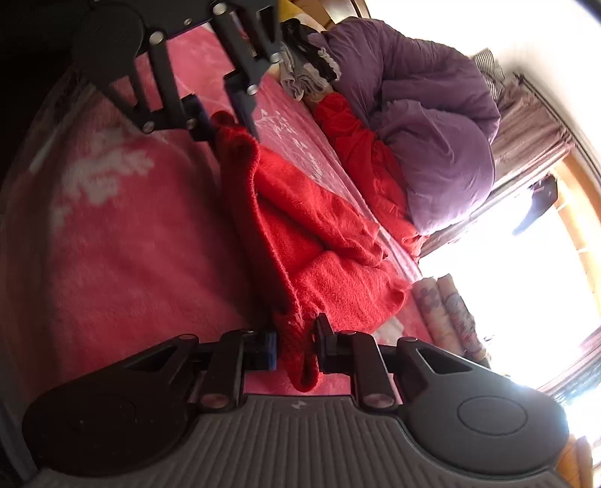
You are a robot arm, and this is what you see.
- depth check: pixel (279, 117) vs pixel (397, 43), which is farther
= pixel (397, 43)
- Is pixel (268, 92) out past 35 inches from the camera?
= No.
- Distance from pixel (376, 64) to pixel (397, 43), in inches?
= 5.0
- From the camera, how far is pixel (454, 59), in inches?
= 26.7
- Is pixel (426, 149) more than 18 inches from where the picture was taken?
= Yes.
- distance from camera to pixel (376, 41), in inches?
= 27.4
- Where along the depth axis is pixel (376, 64), counting from the camera, in inches?
= 29.2
